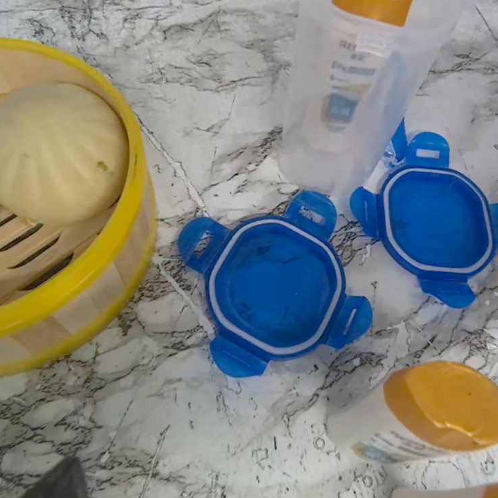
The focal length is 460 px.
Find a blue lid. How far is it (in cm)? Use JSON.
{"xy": [281, 307], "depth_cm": 27.2}
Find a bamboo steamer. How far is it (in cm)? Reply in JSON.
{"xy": [96, 258], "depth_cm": 20.7}
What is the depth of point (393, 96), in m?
0.228
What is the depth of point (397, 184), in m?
0.322
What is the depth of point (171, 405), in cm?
24.1
